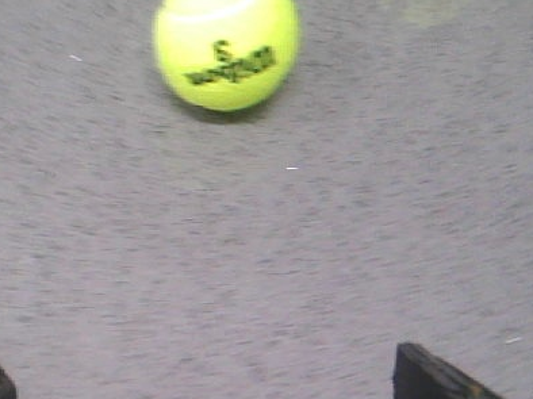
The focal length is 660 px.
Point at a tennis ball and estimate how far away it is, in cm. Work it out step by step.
Location: (225, 30)
Edge pixels: (153, 35), (299, 35)
Apparent span = 299 − 153 = 146 px
Actual span ≈ 6.6 cm
Depth = focal length × actual span / apparent span = 660 × 6.6 / 146 = 29.8 cm
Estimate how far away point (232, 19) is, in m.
0.284
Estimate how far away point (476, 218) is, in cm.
30.5
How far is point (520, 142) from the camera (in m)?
0.332
